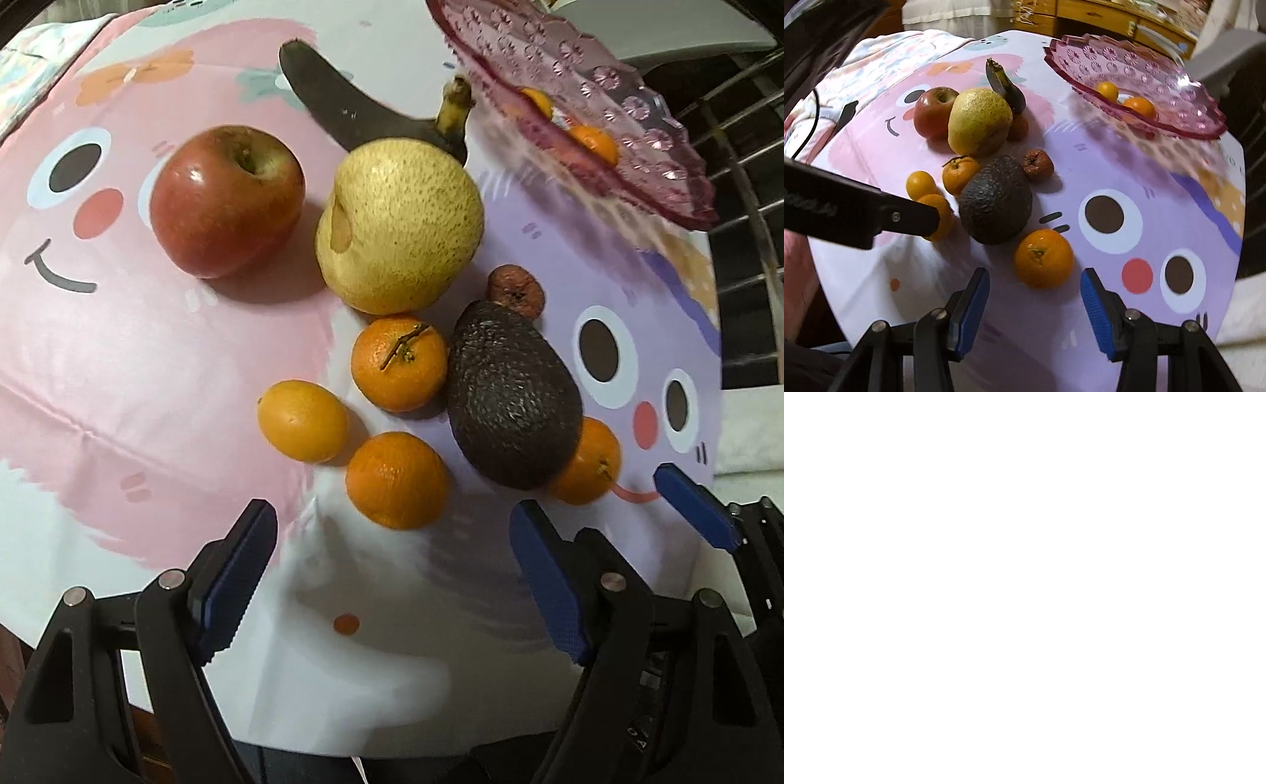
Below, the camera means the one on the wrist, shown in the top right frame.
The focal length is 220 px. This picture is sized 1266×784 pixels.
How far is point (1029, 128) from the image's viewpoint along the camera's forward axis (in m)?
0.255

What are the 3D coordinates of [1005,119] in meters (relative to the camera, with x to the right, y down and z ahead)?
(-0.018, -0.071, 0.189)

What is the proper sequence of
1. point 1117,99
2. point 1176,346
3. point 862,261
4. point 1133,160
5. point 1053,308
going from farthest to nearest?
1. point 1117,99
2. point 1133,160
3. point 862,261
4. point 1053,308
5. point 1176,346

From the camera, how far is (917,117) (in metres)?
0.216

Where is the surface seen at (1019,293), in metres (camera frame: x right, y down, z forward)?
(-0.005, 0.079, 0.162)

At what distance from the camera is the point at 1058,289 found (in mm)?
163

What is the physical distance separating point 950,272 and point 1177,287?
0.709 feet

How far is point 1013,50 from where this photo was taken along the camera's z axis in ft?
1.306

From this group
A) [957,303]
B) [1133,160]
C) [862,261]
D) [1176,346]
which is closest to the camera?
[1176,346]

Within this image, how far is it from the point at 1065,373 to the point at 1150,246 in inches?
5.55

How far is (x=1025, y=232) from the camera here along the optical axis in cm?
18.8

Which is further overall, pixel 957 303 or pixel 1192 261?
pixel 1192 261

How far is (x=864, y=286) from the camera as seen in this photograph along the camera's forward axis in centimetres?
16.2

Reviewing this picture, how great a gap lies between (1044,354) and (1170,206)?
0.652 feet

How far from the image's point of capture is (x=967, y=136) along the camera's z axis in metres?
0.181

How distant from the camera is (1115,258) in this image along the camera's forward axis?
0.568ft

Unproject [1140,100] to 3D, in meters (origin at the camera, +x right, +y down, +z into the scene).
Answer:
(0.148, -0.130, 0.231)

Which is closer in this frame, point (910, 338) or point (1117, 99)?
point (910, 338)

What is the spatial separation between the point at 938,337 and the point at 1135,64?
45.1 centimetres

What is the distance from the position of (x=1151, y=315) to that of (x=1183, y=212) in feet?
0.403

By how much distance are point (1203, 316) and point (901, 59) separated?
4.076ft

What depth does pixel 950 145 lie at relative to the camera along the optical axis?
0.199m

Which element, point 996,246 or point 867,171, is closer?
point 996,246
